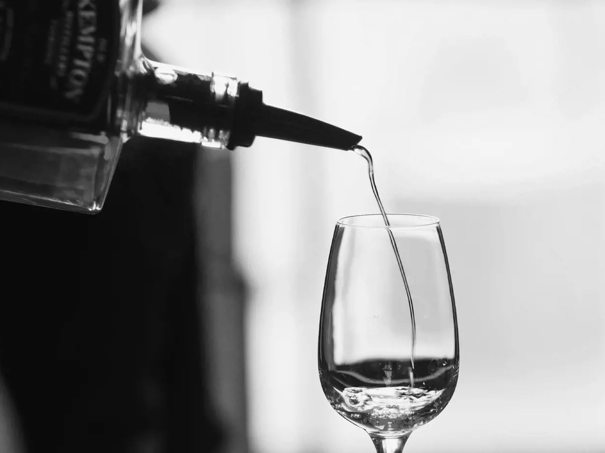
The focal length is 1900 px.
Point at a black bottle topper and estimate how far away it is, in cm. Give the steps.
Pixel: (282, 124)
Edge pixels: (233, 113), (358, 141)
Size in pixels = sqrt((358 - 233)^2 + (141 - 113)^2) = 128 px
Physical size ≈ 5.5 cm
Depth = focal length * physical size / size in pixels = 1900 * 5.5 / 128 = 81.6 cm
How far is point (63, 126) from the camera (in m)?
0.75
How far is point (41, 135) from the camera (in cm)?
75.5
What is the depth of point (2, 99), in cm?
74.1
